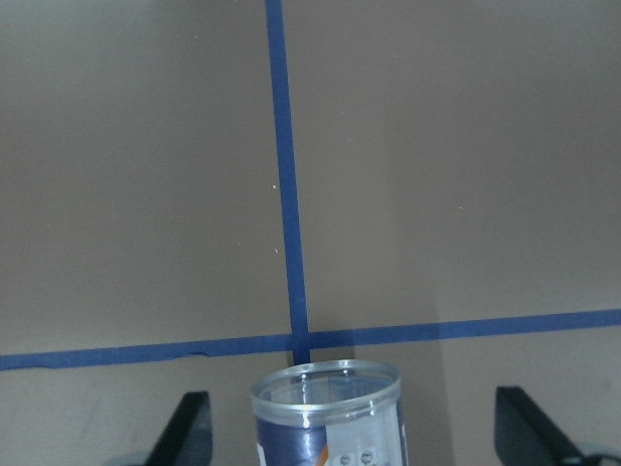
Check whether the distance from the camera to the point at (500, 302) is below 200 millimetres.
[A] No [B] Yes
A
How far is the point at (595, 4) from me, looking through this camera?
[A] 297 millimetres [B] 537 millimetres
A
Where along the depth axis is the point at (498, 307), counting from the camera?
[A] 420 millimetres [B] 927 millimetres [C] 283 millimetres [D] 624 millimetres
C
